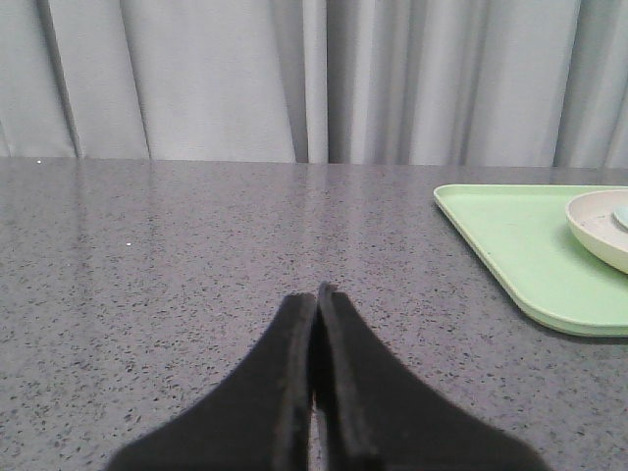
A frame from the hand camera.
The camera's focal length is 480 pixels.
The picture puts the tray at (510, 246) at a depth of 40 cm.
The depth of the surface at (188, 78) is 62 cm.
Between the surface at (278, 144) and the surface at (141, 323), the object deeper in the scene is the surface at (278, 144).
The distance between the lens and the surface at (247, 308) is 30 cm.
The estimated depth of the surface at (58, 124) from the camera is 63 cm.
